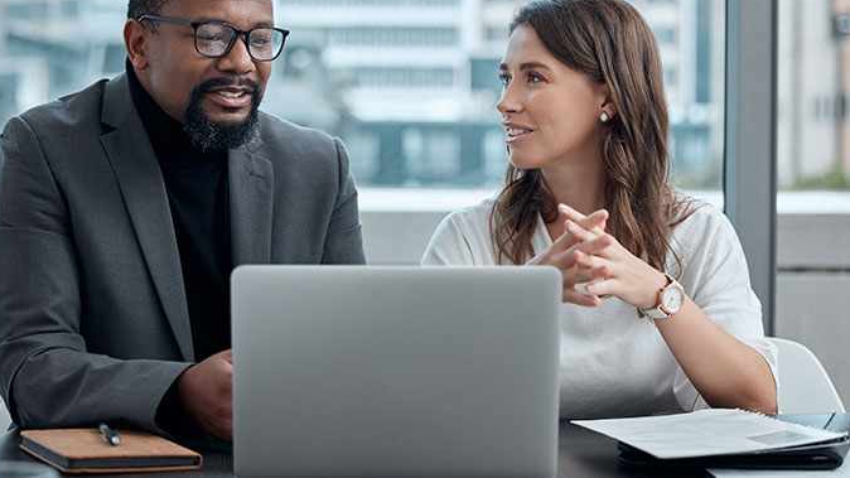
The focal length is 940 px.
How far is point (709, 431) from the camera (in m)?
1.297
